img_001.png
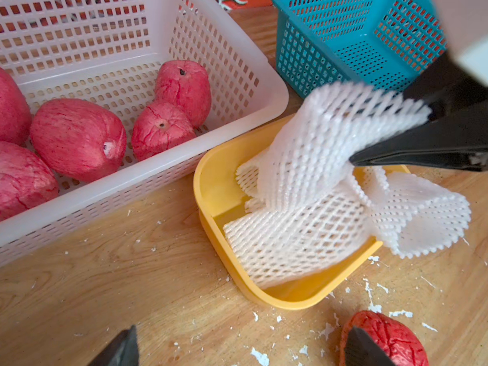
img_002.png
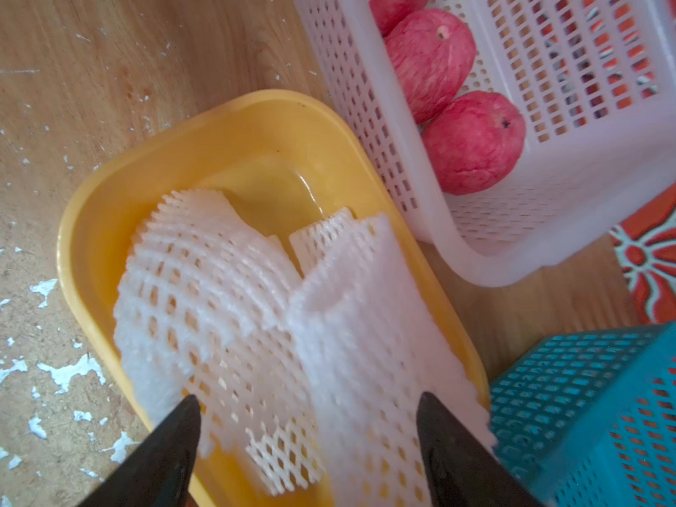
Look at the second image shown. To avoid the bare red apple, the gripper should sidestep left.
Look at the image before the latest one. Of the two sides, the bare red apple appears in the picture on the left.
